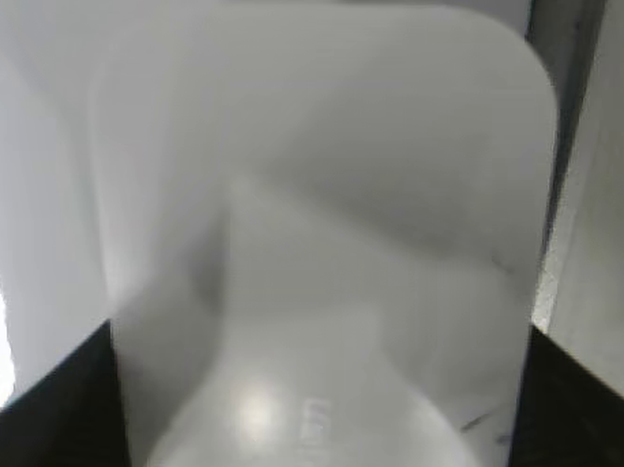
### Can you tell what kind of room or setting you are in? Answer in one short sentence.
No, the view is too close and too blocked to show what kind of place this is.

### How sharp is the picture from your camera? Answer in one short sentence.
It is mostly blurry, especially across the pale shape in the middle.

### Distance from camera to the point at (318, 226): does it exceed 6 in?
no

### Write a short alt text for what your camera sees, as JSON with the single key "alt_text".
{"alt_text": "A pale grey, translucent-looking shape with rounded corners fills most of a close-up view, with dark areas at the lower left and right edges."}

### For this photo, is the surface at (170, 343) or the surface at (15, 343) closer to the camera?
the surface at (170, 343)

